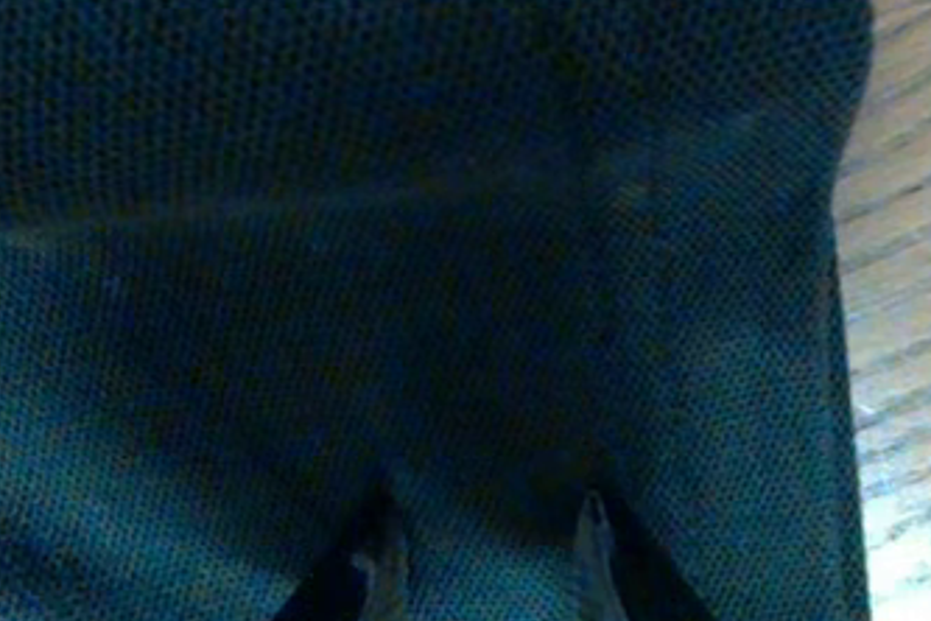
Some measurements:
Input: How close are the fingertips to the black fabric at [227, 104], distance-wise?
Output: ~5.4 cm
